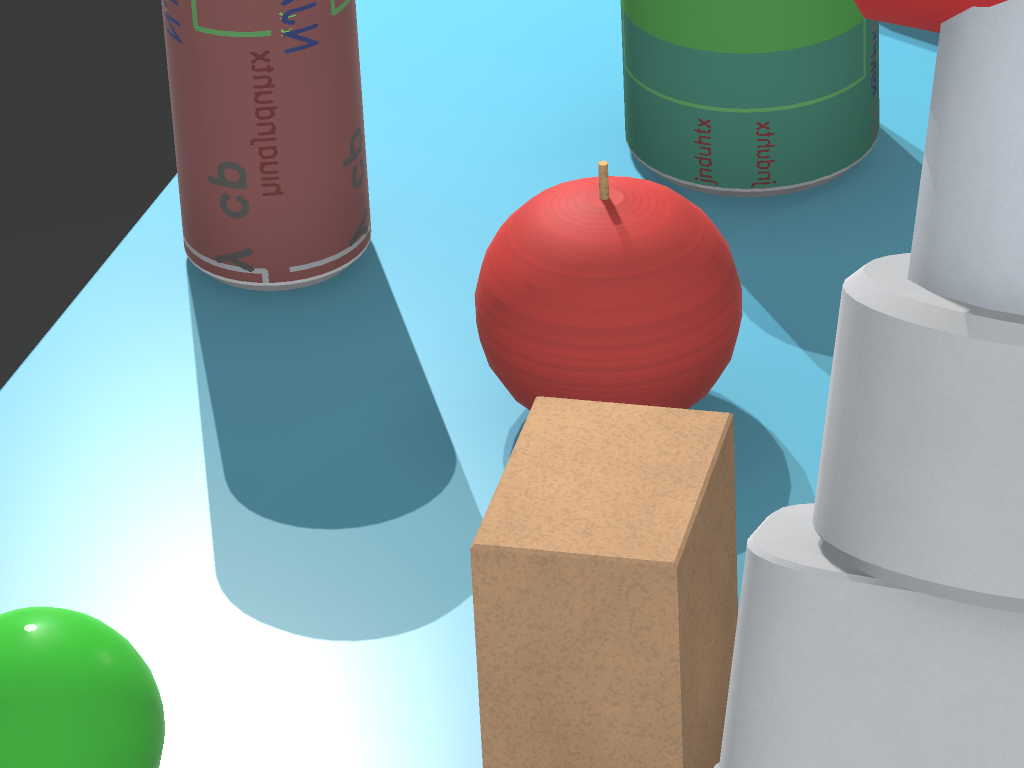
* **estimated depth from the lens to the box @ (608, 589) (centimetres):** 103.0
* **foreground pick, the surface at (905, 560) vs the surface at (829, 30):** surface at (905, 560)
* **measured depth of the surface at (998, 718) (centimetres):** 74.8
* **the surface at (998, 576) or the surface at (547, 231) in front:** surface at (998, 576)
